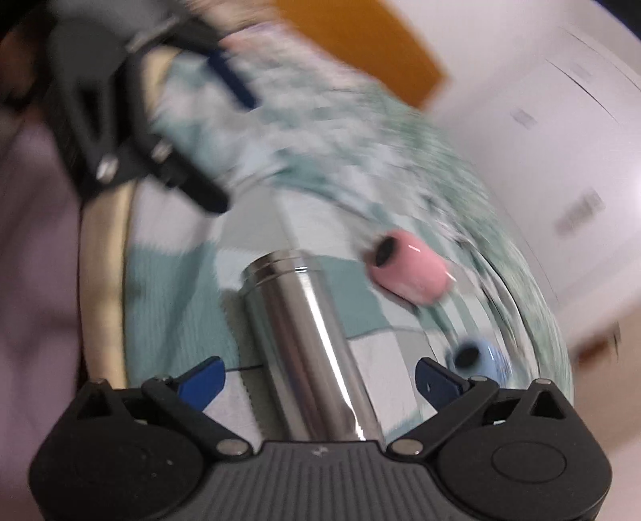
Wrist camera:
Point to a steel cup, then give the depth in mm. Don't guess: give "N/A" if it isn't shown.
column 304, row 344, 176 millimetres
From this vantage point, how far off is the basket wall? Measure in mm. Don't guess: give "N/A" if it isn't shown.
N/A
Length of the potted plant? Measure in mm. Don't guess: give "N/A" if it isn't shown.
N/A
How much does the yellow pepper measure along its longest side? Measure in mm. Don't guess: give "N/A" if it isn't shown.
N/A
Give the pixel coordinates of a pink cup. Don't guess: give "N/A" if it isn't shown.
column 408, row 273
